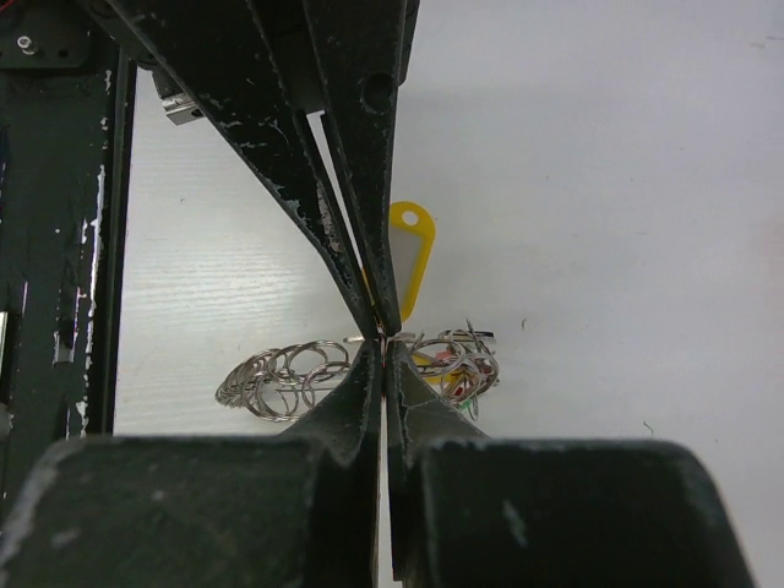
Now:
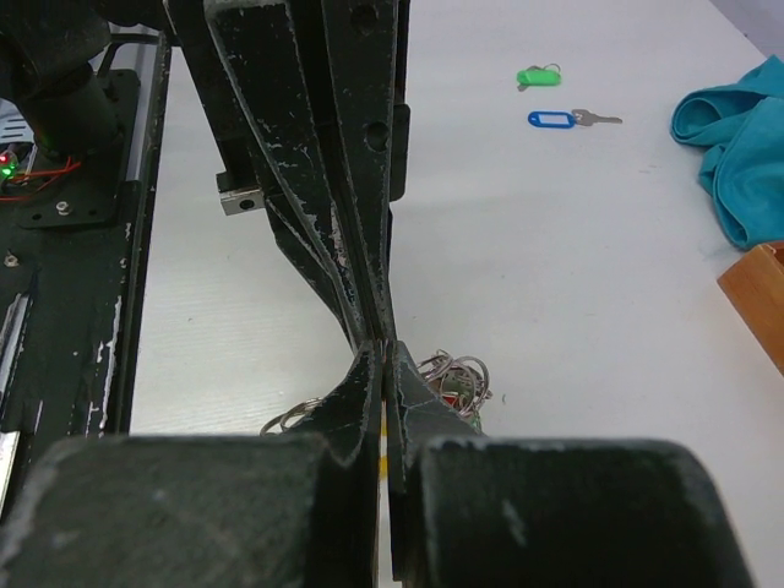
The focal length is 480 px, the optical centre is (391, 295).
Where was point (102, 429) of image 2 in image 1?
[91, 318]
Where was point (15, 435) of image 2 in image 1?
[3, 316]
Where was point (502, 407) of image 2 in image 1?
[520, 333]
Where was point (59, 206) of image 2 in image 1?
[21, 42]
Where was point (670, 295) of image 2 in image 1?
[743, 219]
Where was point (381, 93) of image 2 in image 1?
moved
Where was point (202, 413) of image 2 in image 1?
[196, 309]
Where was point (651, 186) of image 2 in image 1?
[760, 68]
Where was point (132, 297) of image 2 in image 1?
[117, 167]
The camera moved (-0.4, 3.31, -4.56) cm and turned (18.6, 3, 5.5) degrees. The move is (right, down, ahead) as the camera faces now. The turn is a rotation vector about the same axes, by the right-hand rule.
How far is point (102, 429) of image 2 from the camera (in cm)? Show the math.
Match in image 1: (91, 318)
Lens distortion: small
Corrected for the turn = (91, 318) rotated by (-18.6, -3, -5.5) degrees = (39, 521)
Parallax in y = 521 − 429 = 92 px
Pixels from centre = 521 − 295 = 226 px
Depth = (focal length × move down − pixels from centre × move ahead) / parallax = (480 × 3.31 − 226 × (-4.56)) / 92 = (1588.8 − (-1030.56)) / 92 = 2619.36 / 92 = 28.5 cm
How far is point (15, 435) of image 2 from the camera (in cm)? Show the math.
Match in image 1: (3, 316)
Lens distortion: small
Corrected for the turn = (3, 316) rotated by (-18.6, -3, -5.5) degrees = (-65, 531)
Parallax in y = 531 − 435 = 96 px
Pixels from centre = 531 − 295 = 236 px
Depth = (focal length × move down − pixels from centre × move ahead) / parallax = (480 × 3.31 − 236 × (-4.56)) / 96 = (1588.8 − (-1076.16)) / 96 = 2664.96 / 96 = 27.8 cm
